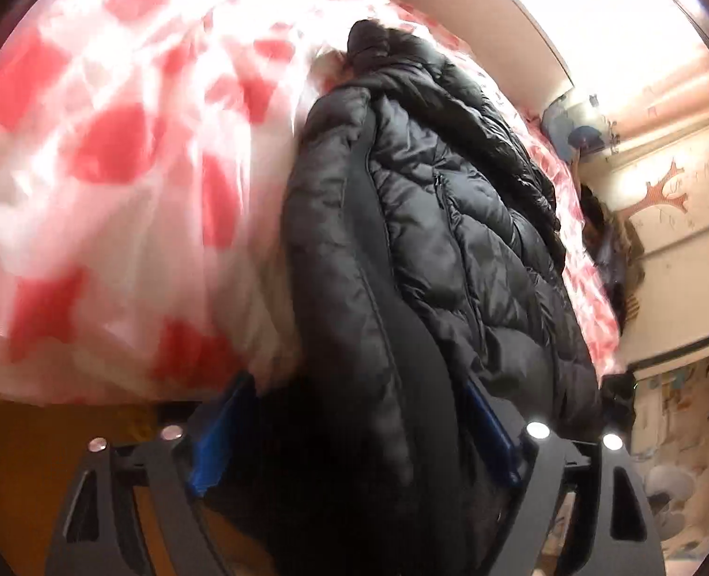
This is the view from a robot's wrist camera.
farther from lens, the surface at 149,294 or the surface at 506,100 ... The surface at 506,100.
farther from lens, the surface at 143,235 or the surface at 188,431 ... The surface at 143,235.
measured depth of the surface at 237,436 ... 75 mm.
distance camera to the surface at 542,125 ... 1095 mm.
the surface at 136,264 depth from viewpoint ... 83 mm.
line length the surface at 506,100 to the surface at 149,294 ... 1155 mm.
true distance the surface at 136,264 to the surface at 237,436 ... 70 mm.
